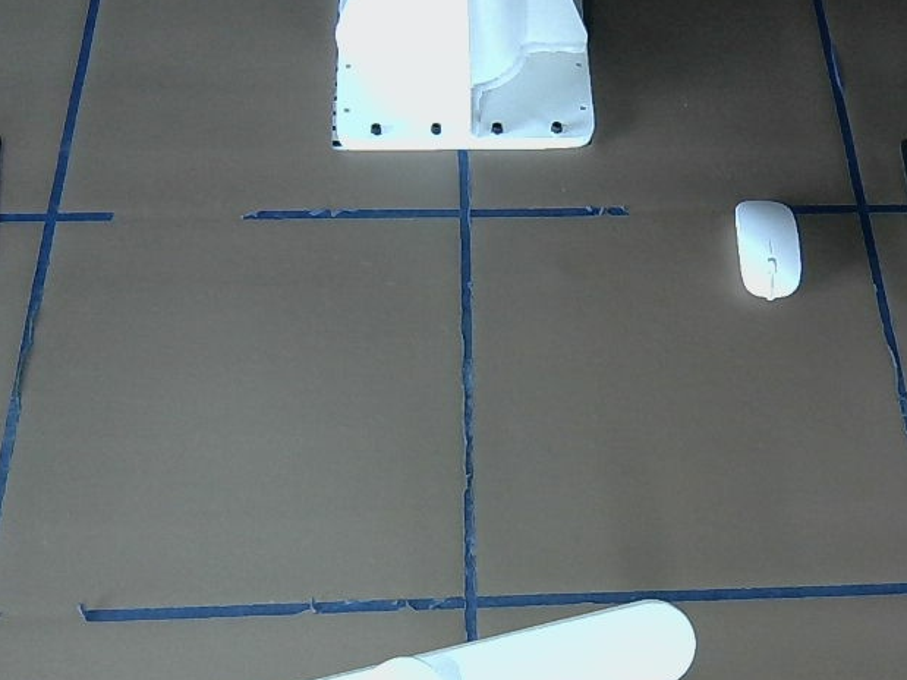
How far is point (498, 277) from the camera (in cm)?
96.7
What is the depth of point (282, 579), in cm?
84.1
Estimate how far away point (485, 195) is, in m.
1.01
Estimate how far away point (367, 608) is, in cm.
83.0
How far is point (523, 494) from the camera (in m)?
0.88
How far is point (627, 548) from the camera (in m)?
0.86
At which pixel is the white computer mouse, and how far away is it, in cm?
(767, 232), 97.4 cm
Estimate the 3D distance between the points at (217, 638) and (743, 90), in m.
0.77
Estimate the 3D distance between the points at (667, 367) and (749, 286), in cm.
11.9
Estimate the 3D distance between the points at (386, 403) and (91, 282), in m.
0.31
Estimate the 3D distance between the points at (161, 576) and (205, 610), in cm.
5.0
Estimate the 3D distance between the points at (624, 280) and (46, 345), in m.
0.54
